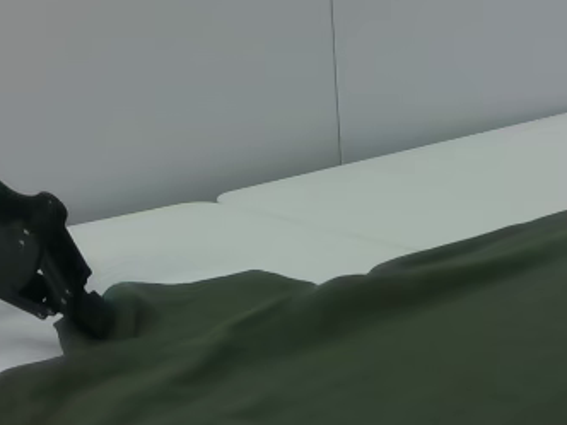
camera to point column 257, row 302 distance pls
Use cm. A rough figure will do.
Around 61 centimeters
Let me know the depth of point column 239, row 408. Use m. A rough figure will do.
Around 0.47 meters
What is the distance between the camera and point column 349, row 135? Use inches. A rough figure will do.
Around 43 inches
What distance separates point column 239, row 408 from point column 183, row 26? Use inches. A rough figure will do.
Around 22 inches
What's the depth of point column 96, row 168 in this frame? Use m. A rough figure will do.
Around 0.92 meters
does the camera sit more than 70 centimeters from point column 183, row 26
Yep
